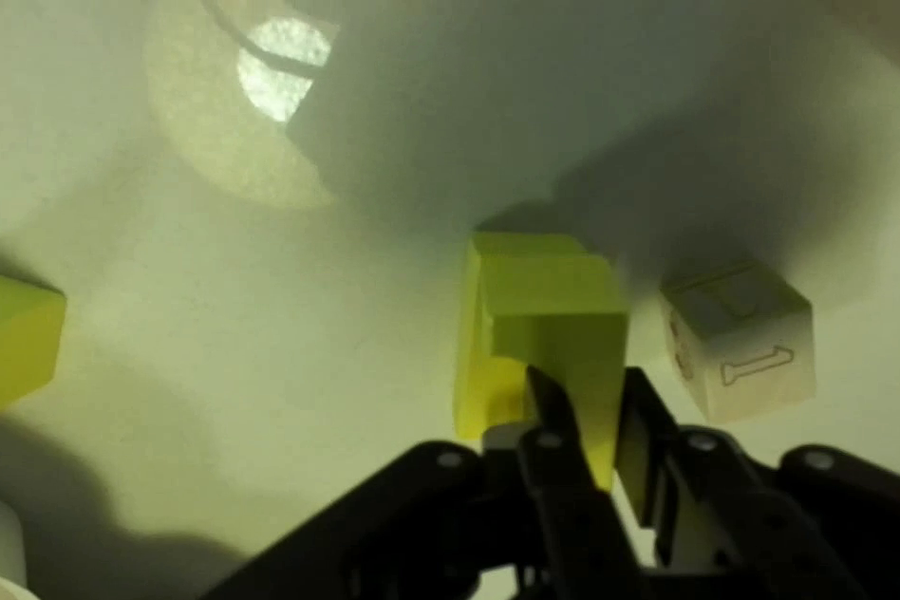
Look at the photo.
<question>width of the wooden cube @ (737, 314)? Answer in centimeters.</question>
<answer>3.7 cm.</answer>
